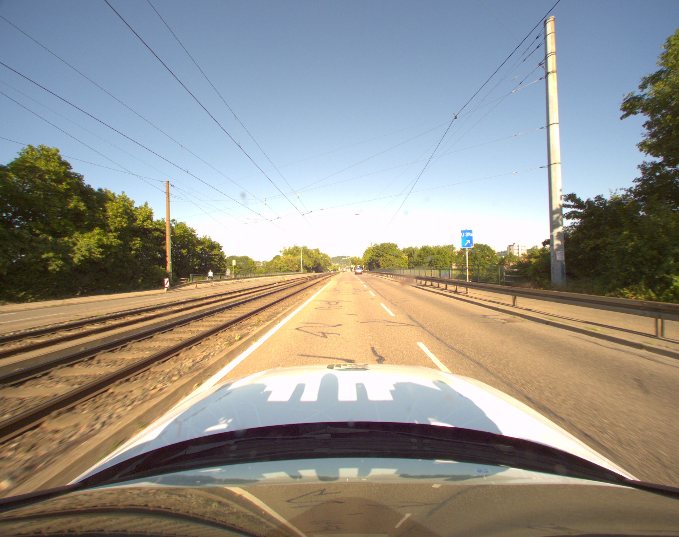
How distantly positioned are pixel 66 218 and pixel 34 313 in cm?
1407

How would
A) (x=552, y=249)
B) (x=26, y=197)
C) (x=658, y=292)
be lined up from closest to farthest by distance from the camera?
(x=658, y=292) < (x=552, y=249) < (x=26, y=197)

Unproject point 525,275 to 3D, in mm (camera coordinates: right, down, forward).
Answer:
(10003, 460, 13997)

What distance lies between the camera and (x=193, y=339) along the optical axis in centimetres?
564

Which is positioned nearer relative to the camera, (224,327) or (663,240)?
(224,327)

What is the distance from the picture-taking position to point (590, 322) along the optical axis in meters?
6.13

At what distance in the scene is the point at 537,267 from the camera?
42.4 feet

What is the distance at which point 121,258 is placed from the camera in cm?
2301

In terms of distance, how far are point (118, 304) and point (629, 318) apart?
21.7 meters

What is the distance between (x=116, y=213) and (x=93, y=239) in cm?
585

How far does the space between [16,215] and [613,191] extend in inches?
1366

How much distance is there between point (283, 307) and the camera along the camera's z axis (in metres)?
9.25

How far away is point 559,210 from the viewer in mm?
11666

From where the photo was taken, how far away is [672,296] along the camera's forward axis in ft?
24.5

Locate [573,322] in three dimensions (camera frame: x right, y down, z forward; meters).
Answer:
(5.51, 1.33, 6.12)

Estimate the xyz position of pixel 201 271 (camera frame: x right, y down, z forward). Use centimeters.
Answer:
(-2242, 73, 3982)

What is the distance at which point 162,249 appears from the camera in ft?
95.4

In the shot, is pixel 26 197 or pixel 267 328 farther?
pixel 26 197

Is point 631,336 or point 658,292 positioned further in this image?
point 658,292

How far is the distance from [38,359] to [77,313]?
9.64 metres

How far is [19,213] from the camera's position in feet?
63.8

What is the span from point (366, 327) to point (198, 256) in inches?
1580

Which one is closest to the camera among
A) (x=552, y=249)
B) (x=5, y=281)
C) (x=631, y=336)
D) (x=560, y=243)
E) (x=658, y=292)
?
(x=631, y=336)
